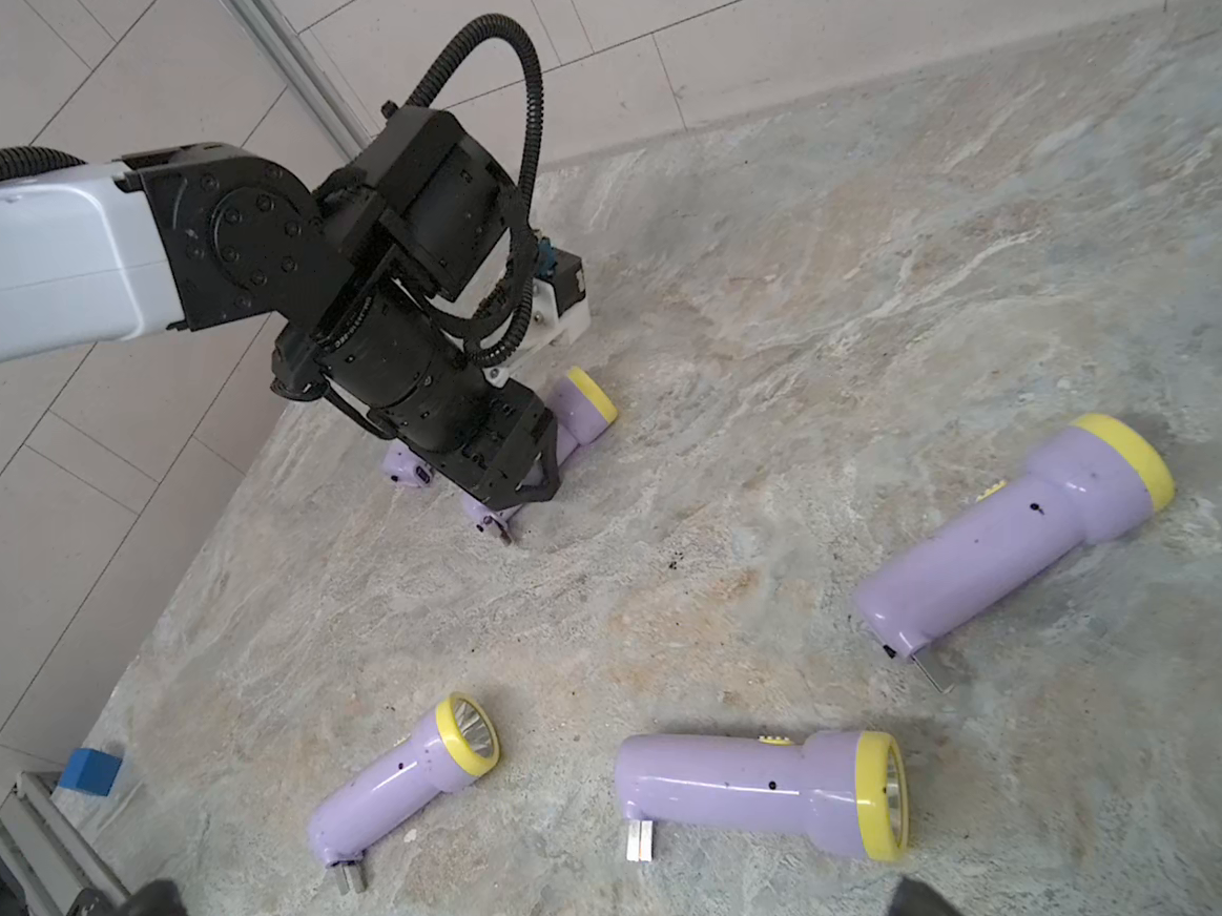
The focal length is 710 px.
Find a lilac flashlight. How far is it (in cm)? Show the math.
Position in the image: (447, 752)
Endpoints: (323, 863), (485, 713)
Size in the image = √((485 - 323)² + (863 - 713)²) = 221 px
Real size ≈ 12.6 cm
Depth = focal length × real size / size in the image = 710 × 12.6 / 221 = 40.5 cm
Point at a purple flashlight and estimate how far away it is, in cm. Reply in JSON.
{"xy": [1092, 485], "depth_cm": 28.5}
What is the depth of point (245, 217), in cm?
29.4
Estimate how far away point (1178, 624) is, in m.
0.280
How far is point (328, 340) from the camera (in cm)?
34.4
